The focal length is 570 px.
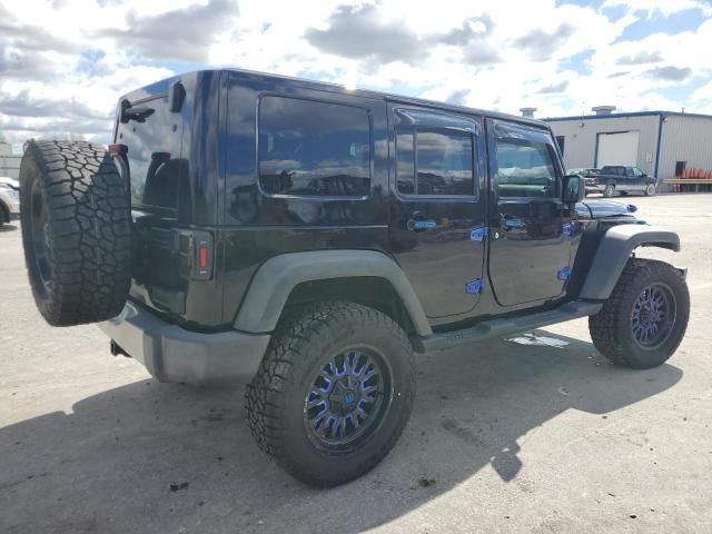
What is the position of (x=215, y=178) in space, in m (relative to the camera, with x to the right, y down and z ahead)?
(-0.63, -0.39, 2.53)

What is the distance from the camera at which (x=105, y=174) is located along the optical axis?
106 inches

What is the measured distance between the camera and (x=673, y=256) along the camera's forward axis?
10234 millimetres

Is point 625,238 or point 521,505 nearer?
point 521,505

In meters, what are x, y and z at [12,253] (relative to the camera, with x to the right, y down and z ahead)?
(-5.56, -0.23, 9.23)

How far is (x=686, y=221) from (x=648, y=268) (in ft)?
48.1

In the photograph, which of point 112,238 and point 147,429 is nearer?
point 112,238

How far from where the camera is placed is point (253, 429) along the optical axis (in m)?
2.75

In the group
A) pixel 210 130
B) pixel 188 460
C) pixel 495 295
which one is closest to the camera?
pixel 210 130

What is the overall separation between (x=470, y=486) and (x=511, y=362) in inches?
82.9

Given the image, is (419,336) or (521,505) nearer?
(521,505)

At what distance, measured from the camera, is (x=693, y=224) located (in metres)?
16.3

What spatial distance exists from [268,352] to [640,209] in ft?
73.0

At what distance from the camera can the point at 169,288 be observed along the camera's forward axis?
107 inches

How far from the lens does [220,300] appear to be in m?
2.58

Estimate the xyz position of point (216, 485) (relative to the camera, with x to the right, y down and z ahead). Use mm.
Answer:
(-697, 1091, 2840)

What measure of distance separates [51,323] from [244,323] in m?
1.01

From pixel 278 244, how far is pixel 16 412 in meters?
2.24

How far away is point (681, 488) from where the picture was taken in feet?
9.43

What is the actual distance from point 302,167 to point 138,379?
235cm

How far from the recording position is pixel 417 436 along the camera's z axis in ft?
11.1

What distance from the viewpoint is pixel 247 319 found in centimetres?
262

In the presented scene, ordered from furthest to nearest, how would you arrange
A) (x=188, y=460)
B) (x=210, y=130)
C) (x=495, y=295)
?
(x=495, y=295) → (x=188, y=460) → (x=210, y=130)
